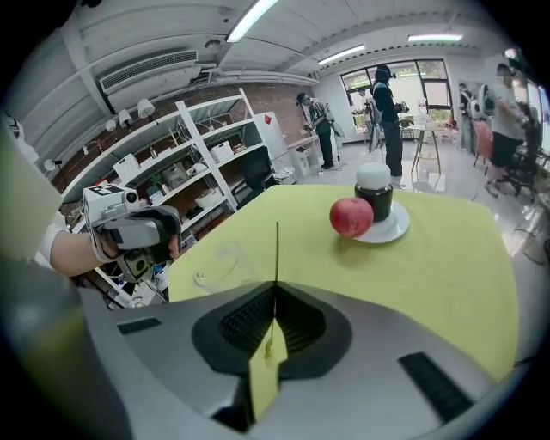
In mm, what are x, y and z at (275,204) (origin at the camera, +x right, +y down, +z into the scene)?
(2, -42, 458)

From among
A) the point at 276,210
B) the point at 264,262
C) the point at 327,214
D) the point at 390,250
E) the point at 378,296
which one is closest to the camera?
the point at 378,296

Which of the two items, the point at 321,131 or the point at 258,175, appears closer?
the point at 258,175

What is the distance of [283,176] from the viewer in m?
1.79

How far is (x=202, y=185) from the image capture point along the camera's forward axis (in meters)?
1.84

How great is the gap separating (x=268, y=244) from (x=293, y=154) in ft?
8.74

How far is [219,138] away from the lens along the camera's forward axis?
1.82m

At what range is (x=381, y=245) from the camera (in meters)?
0.18

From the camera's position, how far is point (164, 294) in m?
1.22

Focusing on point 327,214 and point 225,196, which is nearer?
point 327,214

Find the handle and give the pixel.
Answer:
(276, 250)

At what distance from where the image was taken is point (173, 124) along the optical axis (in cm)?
114.7

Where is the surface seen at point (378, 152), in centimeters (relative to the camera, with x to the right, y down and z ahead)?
(250.4, -155.0, 243.5)

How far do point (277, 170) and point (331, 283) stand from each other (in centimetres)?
219.2

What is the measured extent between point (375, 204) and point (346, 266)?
122 millimetres

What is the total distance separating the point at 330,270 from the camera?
192 millimetres

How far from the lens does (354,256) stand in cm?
19.0

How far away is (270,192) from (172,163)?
1794 mm
